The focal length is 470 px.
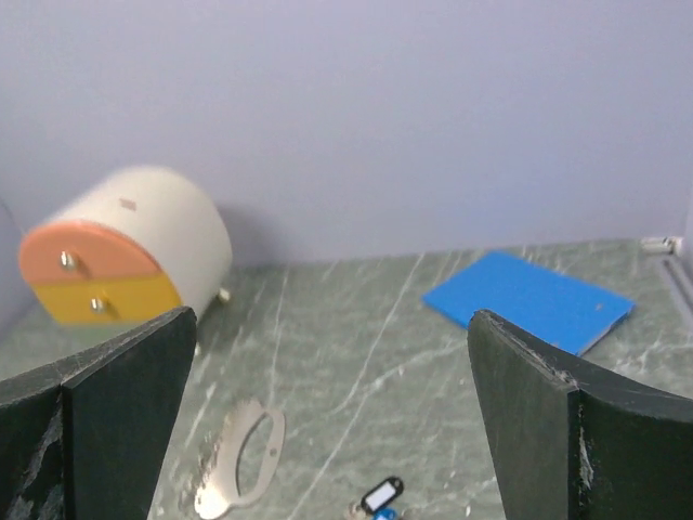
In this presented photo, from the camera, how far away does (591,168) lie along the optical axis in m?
0.657

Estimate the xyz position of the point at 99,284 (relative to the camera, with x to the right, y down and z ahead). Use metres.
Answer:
(-0.324, 0.032, 0.614)

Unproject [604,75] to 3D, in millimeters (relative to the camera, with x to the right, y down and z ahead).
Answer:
(326, -233, 584)

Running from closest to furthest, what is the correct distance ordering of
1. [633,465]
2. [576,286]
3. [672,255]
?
[633,465] < [576,286] < [672,255]

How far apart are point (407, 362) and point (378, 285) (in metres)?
0.170

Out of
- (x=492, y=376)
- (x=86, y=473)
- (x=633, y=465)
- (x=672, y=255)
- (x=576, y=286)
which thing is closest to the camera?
(x=633, y=465)

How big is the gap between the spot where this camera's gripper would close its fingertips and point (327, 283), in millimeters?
633

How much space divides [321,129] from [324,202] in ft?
0.404

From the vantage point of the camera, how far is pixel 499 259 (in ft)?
2.374

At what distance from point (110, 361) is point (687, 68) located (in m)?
0.703

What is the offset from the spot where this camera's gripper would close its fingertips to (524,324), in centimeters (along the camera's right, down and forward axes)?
(23.0, 6.4, 44.4)

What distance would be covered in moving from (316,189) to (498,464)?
0.668 metres

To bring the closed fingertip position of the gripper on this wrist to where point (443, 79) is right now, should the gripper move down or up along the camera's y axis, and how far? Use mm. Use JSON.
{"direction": "up", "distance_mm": 259}

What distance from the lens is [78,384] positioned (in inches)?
3.40

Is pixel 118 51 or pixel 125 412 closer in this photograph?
pixel 125 412

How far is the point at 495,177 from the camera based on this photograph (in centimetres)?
69.3

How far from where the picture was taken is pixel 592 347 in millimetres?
558

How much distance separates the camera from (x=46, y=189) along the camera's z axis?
86.8 cm

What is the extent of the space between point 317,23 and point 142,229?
0.350 m

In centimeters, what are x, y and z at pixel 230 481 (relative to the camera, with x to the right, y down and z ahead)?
(-13.0, 24.7, 52.3)

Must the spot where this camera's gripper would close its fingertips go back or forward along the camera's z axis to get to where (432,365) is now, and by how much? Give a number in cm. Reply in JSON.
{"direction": "forward", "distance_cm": 44.3}

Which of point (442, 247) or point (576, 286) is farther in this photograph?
point (442, 247)

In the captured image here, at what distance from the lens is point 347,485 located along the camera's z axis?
1.603 feet

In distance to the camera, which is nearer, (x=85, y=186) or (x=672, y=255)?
(x=672, y=255)

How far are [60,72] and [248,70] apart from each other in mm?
311

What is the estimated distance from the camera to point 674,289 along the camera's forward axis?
600 mm

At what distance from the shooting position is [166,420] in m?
0.125
